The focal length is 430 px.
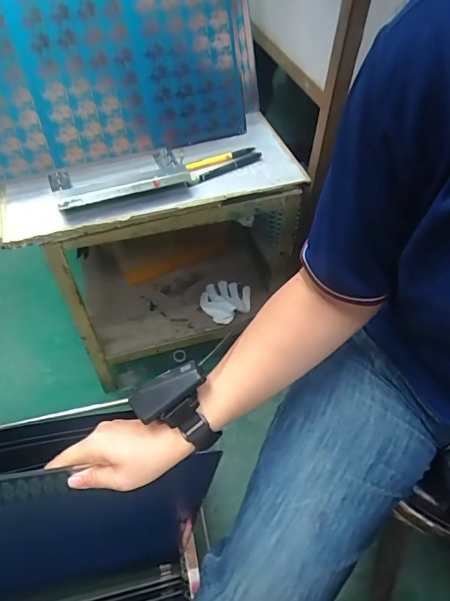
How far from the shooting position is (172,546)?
63.4 cm

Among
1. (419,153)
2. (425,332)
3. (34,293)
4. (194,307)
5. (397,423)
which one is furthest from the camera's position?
(34,293)

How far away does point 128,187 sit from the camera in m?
0.618

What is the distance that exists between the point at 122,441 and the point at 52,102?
19.73 inches

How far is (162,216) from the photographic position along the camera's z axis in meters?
0.641

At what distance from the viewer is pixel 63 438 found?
0.610 metres

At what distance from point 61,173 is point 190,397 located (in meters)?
0.427

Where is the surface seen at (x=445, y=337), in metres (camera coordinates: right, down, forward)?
(0.161, 0.027, 0.316)

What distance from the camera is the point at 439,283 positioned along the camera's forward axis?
0.282 metres

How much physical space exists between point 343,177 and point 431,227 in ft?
0.227

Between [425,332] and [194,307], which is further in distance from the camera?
[194,307]

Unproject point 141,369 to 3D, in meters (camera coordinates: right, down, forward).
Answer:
(-0.198, 0.163, 1.031)

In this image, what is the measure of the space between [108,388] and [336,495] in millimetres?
682

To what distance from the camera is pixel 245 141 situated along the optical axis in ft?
2.380

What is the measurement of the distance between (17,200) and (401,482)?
2.094ft

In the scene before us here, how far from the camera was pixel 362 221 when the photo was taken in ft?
0.987

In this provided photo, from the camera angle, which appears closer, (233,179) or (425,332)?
(425,332)

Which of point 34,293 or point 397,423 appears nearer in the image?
point 397,423

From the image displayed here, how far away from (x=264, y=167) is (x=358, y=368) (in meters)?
0.376

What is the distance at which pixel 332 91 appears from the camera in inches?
23.75

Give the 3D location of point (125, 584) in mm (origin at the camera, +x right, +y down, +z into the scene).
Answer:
(-143, 409, 626)

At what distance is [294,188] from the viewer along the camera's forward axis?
2.241ft

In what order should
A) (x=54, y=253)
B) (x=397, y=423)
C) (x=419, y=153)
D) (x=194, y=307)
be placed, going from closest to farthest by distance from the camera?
(x=419, y=153) < (x=397, y=423) < (x=54, y=253) < (x=194, y=307)
